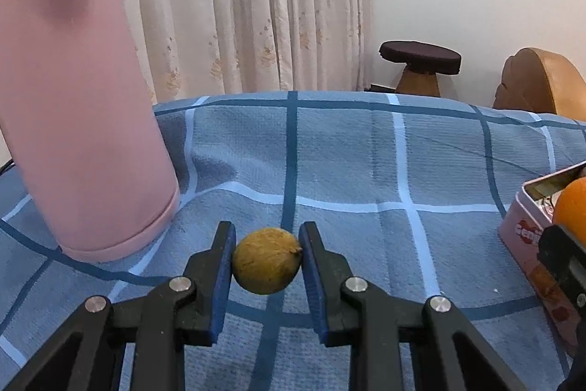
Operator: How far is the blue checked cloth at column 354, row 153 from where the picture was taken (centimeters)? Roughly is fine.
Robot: That's 25 cm.
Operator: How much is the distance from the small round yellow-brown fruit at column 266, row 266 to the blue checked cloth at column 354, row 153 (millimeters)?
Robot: Roughly 182 mm in a straight line.
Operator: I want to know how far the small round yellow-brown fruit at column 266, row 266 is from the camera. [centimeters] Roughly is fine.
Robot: I'd say 10 cm.
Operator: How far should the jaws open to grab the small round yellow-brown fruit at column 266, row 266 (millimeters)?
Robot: About 26 mm.
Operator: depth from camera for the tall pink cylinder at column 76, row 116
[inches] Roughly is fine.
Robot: Roughly 6 in.
